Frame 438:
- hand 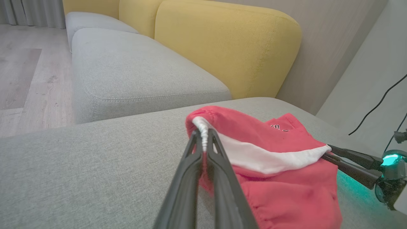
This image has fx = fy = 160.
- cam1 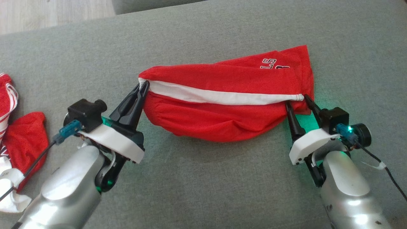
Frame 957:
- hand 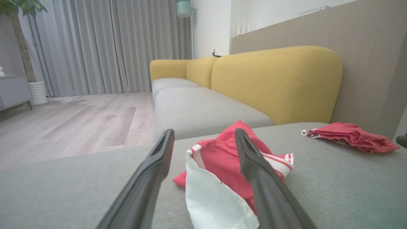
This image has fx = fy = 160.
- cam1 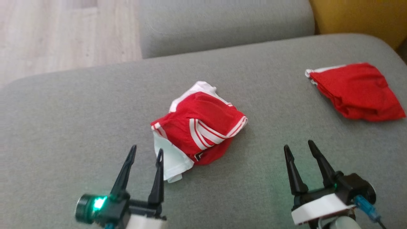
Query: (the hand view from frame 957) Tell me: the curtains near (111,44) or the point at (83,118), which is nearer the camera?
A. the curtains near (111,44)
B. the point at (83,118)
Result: B
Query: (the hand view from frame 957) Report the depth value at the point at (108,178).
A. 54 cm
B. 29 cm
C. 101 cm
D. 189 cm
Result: B
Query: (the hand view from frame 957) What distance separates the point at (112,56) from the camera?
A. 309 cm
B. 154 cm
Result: A
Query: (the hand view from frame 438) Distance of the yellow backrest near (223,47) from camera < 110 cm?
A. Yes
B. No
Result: A
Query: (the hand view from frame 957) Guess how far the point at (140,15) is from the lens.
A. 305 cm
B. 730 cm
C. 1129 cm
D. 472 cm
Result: A
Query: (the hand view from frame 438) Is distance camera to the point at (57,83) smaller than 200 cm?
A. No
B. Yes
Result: B
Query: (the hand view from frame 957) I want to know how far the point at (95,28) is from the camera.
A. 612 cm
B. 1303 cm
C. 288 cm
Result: C
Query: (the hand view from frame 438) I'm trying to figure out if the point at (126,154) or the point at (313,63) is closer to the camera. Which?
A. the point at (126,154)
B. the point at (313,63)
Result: A
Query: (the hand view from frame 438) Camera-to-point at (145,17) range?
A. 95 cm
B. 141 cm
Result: B
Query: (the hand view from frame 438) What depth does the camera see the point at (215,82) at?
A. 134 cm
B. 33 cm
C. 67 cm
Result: C
